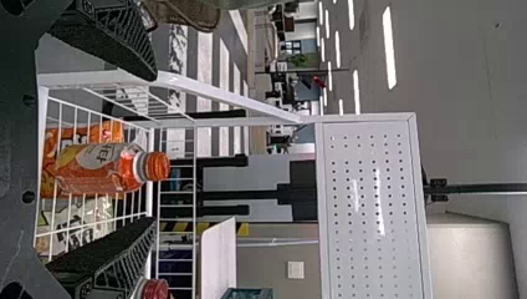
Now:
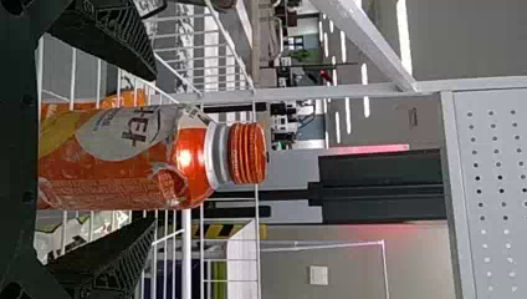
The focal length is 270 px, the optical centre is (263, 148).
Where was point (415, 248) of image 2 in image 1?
hidden
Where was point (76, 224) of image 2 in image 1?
[75, 208]
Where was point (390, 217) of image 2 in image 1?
hidden
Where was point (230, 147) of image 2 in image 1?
[145, 164]
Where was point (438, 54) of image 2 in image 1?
[418, 65]
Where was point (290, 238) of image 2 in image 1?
[269, 235]
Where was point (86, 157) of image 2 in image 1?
[80, 167]
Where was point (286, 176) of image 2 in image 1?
[268, 178]
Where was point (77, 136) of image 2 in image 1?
[76, 157]
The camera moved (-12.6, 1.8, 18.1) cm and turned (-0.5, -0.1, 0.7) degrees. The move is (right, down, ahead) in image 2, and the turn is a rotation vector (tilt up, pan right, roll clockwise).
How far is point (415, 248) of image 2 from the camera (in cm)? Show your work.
In image 1: hidden, so can't triangulate
Estimated depth ≈ 181.2 cm
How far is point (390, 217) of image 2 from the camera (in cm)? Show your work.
In image 1: hidden, so can't triangulate
Estimated depth ≈ 123.6 cm
